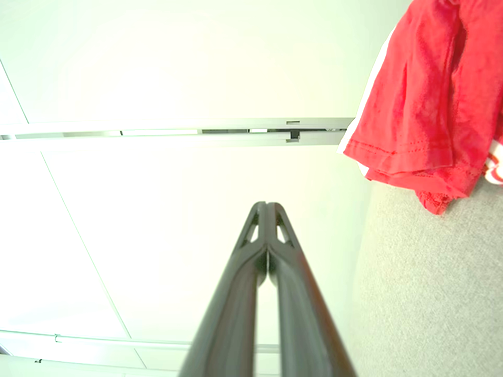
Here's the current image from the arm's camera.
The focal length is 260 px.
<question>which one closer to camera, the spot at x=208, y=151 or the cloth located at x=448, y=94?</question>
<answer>cloth located at x=448, y=94</answer>
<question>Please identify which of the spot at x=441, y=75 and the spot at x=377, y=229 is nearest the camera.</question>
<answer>spot at x=441, y=75</answer>
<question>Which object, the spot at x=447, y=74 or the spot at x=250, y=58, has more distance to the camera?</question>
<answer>spot at x=250, y=58</answer>
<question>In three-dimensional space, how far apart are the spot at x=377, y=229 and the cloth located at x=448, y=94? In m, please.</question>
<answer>0.180</answer>
